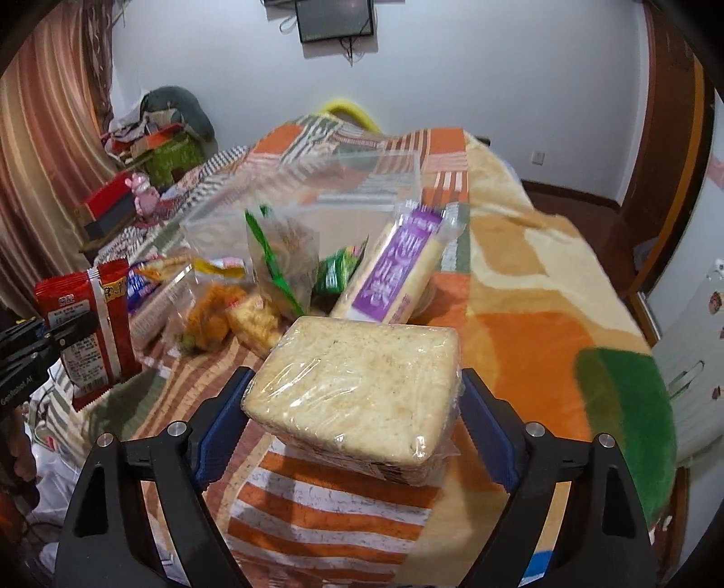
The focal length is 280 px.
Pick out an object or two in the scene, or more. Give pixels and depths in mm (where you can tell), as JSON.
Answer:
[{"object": "purple-labelled pack", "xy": [398, 267], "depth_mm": 177}, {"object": "green-edged clear bag", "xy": [281, 258]}]

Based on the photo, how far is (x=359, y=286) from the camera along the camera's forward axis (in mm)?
178

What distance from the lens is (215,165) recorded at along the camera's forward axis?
1.007m

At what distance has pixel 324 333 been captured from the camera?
0.112 metres

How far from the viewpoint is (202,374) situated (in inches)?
7.53

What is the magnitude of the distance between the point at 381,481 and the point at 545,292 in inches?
8.18

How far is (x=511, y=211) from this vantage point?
0.964ft

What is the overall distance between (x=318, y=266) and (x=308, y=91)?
1.618 m

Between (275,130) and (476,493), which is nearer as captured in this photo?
(476,493)

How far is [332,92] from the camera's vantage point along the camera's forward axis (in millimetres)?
1278

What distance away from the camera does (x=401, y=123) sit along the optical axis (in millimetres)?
1388

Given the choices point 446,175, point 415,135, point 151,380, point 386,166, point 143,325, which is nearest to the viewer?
point 151,380

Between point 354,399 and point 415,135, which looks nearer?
point 354,399

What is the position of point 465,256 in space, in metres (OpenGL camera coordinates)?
(0.112, 0.045, -0.263)

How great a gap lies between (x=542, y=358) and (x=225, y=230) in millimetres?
304

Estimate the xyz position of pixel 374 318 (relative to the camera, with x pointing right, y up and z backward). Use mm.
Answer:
(12, -11, -170)

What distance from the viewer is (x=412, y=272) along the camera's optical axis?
176 mm

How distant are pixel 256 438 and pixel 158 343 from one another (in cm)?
17.3
